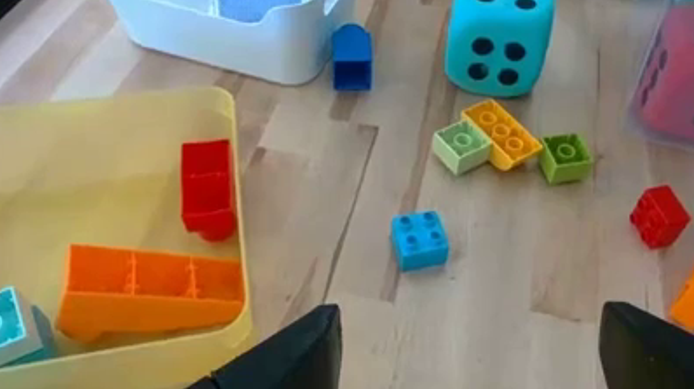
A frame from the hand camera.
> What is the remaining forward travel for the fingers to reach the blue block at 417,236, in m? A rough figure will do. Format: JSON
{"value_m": 0.25}
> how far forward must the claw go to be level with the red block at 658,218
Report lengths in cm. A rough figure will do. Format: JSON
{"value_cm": 28}
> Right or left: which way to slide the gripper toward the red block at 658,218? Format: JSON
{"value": "right"}
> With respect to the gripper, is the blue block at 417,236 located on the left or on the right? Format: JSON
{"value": "left"}
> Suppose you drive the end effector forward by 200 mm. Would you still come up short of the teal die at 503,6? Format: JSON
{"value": true}
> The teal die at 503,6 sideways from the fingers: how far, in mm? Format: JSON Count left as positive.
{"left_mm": -49}
